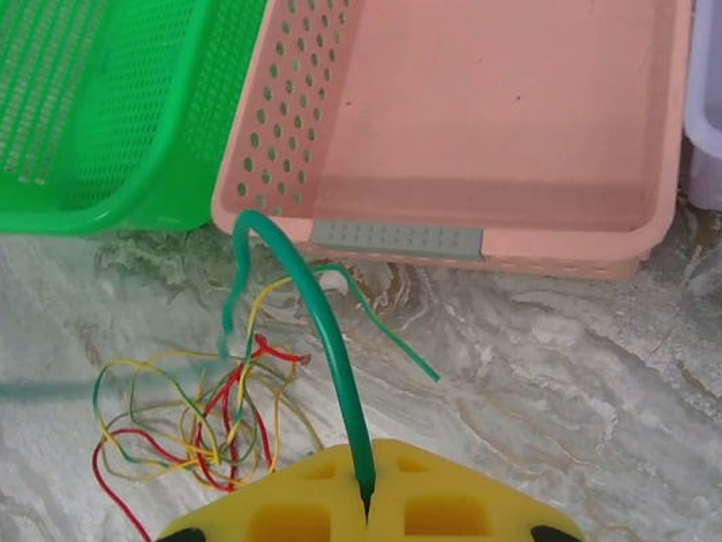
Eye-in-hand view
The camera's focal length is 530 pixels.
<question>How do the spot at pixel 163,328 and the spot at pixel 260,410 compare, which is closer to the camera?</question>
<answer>The spot at pixel 260,410.</answer>
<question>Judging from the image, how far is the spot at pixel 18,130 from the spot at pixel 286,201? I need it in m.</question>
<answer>Around 0.288 m.</answer>
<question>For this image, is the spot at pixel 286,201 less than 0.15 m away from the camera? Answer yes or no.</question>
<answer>No.</answer>
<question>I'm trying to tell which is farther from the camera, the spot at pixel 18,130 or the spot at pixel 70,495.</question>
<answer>The spot at pixel 18,130.</answer>
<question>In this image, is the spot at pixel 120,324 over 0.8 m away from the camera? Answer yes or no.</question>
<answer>No.</answer>
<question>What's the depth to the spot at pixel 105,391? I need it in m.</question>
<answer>Around 0.381 m.</answer>
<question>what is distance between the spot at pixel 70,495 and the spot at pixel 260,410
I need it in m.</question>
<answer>Around 0.166 m.</answer>
